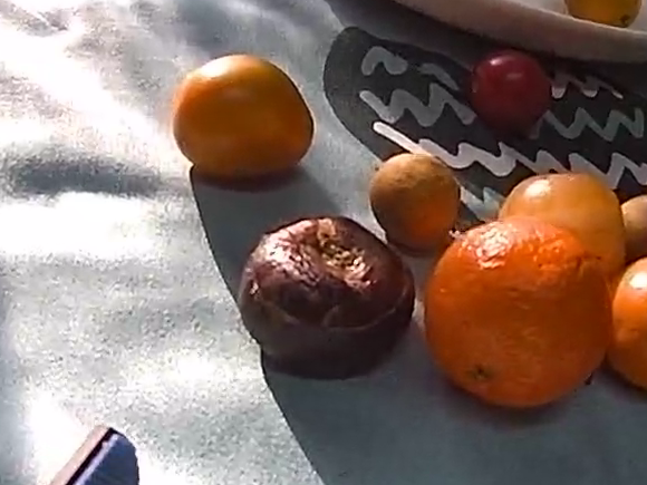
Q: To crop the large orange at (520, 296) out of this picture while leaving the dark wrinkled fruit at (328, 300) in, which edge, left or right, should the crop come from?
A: Right.
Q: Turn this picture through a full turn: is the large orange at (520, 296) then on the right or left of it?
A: Right.
